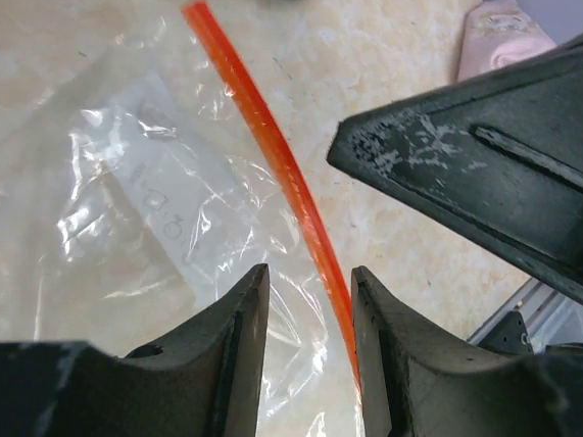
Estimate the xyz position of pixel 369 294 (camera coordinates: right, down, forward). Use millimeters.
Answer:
(22, 22, 112)

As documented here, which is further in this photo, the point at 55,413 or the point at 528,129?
the point at 528,129

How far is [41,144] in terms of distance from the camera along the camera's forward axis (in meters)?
0.244

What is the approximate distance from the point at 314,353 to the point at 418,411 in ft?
0.933

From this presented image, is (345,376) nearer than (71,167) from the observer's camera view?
No

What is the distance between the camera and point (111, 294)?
0.838 feet

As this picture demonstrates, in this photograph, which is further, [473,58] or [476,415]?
[473,58]

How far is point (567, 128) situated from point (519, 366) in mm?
75

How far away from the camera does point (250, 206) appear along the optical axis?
314mm

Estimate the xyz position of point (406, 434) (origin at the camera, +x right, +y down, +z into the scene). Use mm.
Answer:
(20, 37, 67)

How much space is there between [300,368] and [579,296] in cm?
26.3

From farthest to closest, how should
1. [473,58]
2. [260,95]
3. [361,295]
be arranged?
[473,58]
[260,95]
[361,295]

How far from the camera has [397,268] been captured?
0.393m

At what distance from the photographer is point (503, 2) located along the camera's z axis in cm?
52.9

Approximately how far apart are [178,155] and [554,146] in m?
0.246

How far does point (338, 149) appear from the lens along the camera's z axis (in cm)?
10.0

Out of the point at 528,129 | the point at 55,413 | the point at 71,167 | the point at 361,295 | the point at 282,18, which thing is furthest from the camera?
the point at 282,18

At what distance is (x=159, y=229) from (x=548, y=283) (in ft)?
0.782

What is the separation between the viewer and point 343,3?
393mm

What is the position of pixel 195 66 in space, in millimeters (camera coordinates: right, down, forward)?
(-72, -114, 303)

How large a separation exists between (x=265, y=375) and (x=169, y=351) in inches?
9.86

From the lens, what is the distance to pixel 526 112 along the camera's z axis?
0.089 meters

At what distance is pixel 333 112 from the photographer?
370mm
